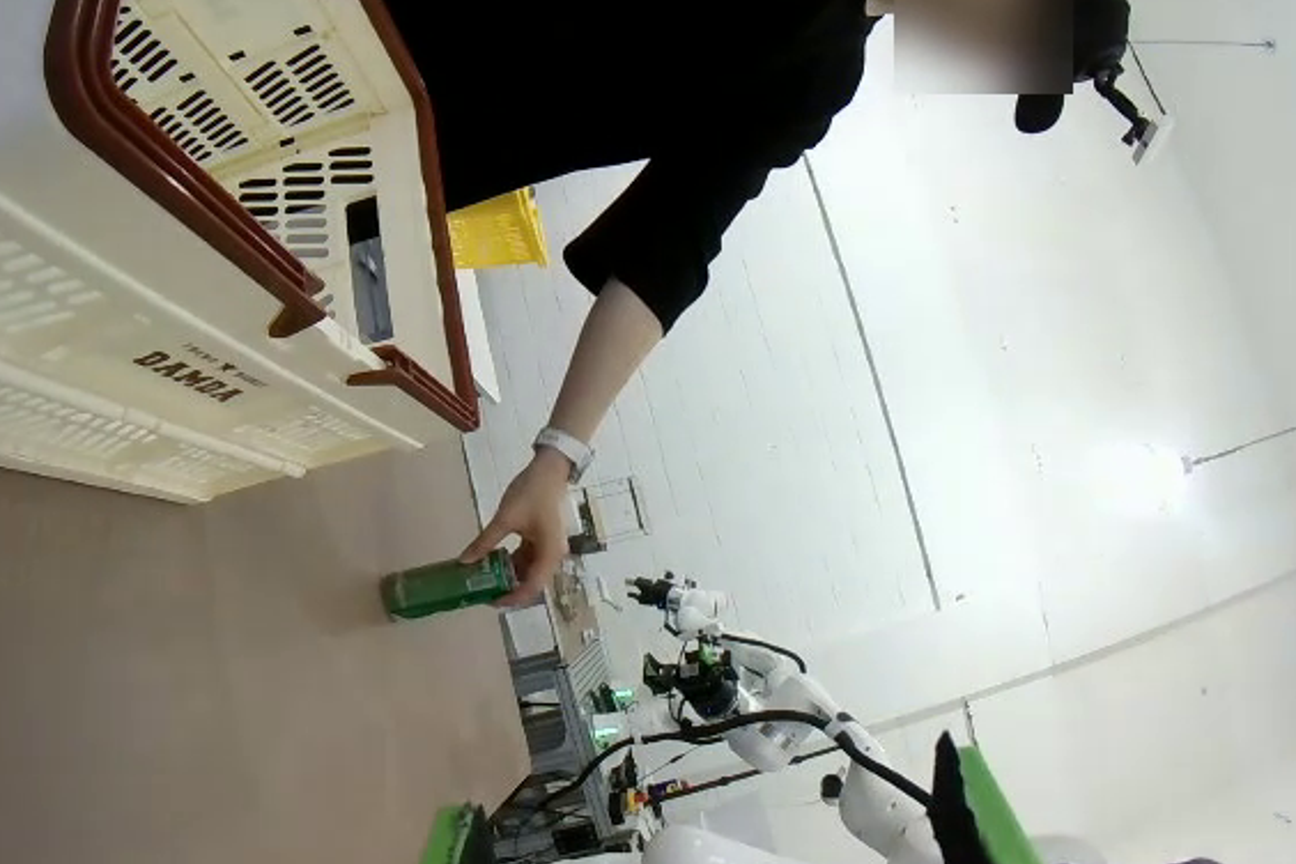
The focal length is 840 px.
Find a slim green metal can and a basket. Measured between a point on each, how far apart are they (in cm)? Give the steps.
Slim green metal can: pixel (433, 589), depth ≈ 78.1 cm
Basket: pixel (203, 237), depth ≈ 19.3 cm
Offset across the image ≈ 19.7 cm
Depth offset = 78.1 − 19.3 = 58.8 cm
Total distance = √(offset across the image² + depth offset²) = √(19.7² + 58.8²) = 62.0 cm
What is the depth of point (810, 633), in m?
4.181
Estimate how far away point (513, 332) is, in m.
4.513
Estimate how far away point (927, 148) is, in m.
4.257
